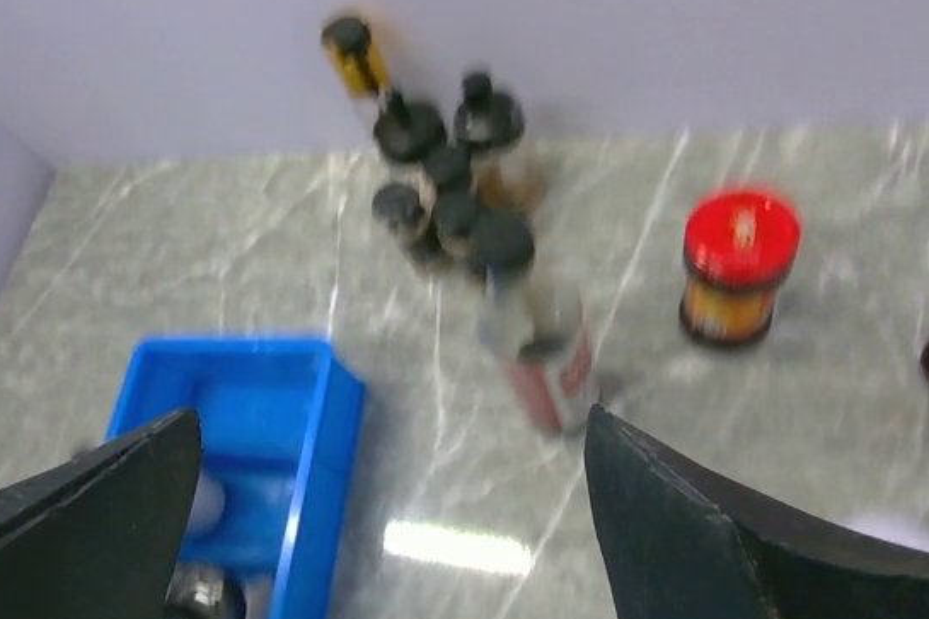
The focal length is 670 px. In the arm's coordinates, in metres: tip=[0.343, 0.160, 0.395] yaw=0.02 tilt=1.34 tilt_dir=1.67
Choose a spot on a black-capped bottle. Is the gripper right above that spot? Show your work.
Black-capped bottle: pixel (488, 123)
Where the gripper would land: (585, 593)
Offset right in the image ≈ -0.026 m
Offset up in the image ≈ 0.347 m
Image right, in the arm's axes = (cos(yaw), sin(yaw)) = (cos(0.02), sin(0.02)) = (1.000, 0.020)
Image up, in the arm's axes = (-sin(yaw), cos(yaw)) = (-0.020, 1.000)
Move = offset right · image right + offset up · image up = -0.026 · (1.000, 0.020) + 0.347 · (-0.020, 1.000) = (-0.033, 0.346) m
Target = tip + move = (0.343, 0.160) + (-0.033, 0.346) = (0.310, 0.506) m
Distance to move = √((-0.033)² + 0.346²) = 0.348 m
Lined up (within 0.02 m)? 0.348 ≥ 0.02, so no
